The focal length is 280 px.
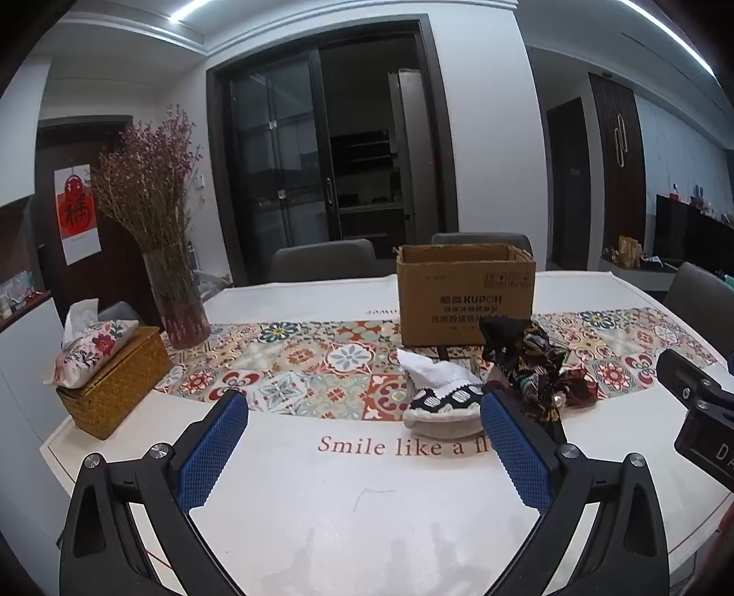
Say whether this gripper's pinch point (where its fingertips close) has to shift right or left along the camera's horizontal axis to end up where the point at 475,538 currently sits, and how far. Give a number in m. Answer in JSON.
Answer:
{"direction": "right", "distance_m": 0.102}

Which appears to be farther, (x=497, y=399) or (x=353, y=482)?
(x=353, y=482)

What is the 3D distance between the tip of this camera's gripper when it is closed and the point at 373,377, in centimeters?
31.1

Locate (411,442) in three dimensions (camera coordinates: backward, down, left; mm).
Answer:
(-308, 156, -57)

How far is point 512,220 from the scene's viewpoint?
1.46 metres

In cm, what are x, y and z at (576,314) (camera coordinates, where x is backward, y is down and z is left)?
(-51.6, 0.6, -49.0)

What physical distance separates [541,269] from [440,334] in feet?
4.96

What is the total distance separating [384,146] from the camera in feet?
10.37

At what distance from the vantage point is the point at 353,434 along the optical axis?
0.33 meters

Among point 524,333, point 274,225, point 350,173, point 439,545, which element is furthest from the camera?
point 350,173

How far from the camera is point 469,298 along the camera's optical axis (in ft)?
1.43

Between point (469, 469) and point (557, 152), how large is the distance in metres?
4.07

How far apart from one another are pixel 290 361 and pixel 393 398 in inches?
8.43

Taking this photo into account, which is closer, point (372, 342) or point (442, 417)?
point (442, 417)

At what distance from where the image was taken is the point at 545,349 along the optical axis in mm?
296

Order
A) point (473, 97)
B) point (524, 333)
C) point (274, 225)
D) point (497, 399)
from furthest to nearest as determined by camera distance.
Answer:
point (274, 225) → point (473, 97) → point (524, 333) → point (497, 399)

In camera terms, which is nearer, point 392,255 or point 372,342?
point 372,342

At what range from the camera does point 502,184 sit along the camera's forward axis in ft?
4.54

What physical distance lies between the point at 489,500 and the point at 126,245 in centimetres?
227.5

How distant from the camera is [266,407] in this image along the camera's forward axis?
38.9 centimetres

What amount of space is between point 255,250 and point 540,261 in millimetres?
1985

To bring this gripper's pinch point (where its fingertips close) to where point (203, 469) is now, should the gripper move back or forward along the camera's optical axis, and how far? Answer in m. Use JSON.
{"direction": "back", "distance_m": 0.062}

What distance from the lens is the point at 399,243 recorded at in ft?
11.67

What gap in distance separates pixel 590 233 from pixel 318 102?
290.3 cm

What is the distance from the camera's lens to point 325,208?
1.72 m

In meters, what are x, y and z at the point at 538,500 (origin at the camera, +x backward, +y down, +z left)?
(-0.056, 0.054, -0.050)

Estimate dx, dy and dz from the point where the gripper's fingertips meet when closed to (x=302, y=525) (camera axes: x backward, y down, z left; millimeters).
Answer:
(-86, 178, 61)
